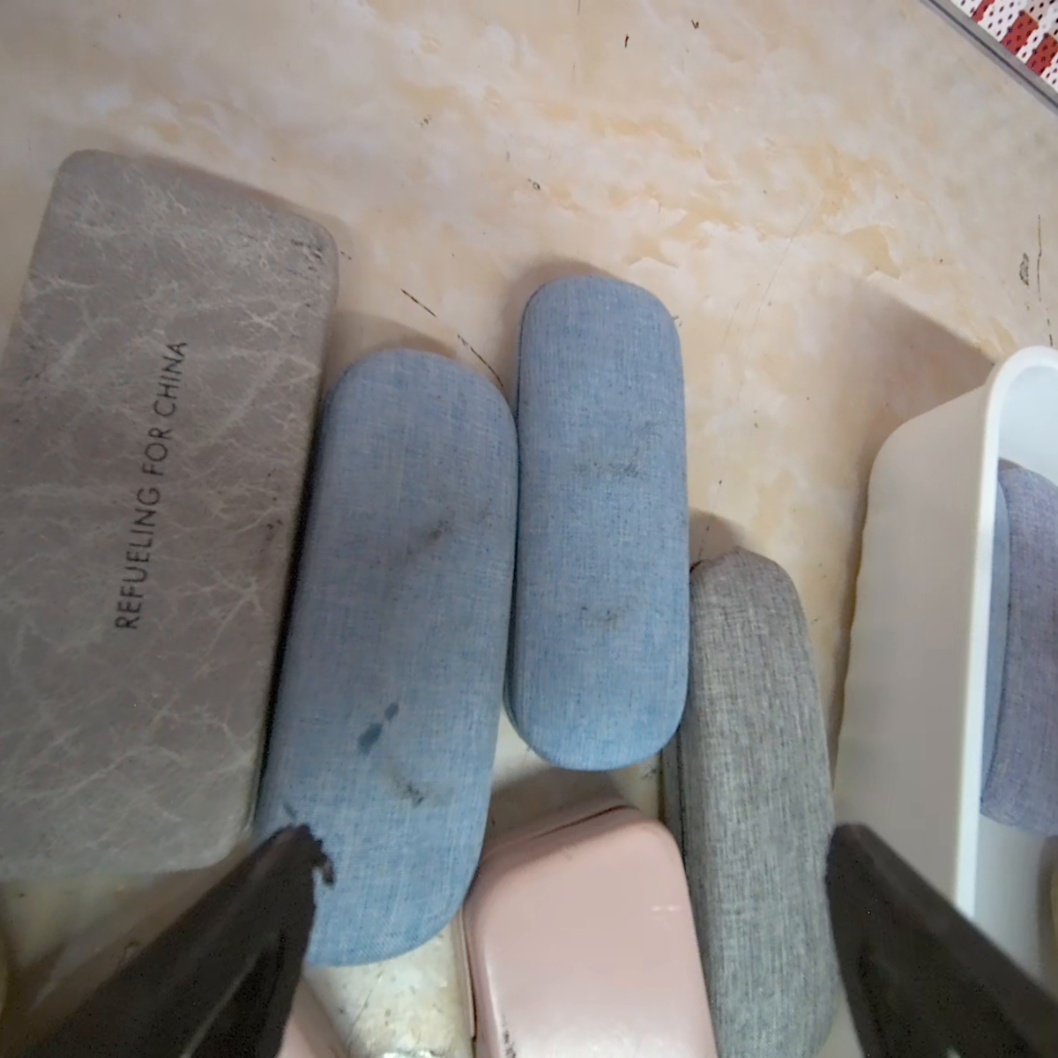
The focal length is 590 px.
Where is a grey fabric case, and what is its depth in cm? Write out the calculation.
Pixel: (755, 778)
Opposite edges: (668, 809), (831, 802)
Size in the image = √((831 - 668)² + (809 - 802)²) = 163 px
Real size ≈ 5.7 cm
Distance from the camera = focal length × real size / size in the image = 590 × 5.7 / 163 = 20.6 cm
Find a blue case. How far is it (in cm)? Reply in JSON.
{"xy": [389, 642], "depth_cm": 15.5}
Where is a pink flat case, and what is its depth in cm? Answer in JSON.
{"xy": [583, 944], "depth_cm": 17.0}
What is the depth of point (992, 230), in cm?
37.3
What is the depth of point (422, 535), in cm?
16.4
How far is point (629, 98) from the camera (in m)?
0.265
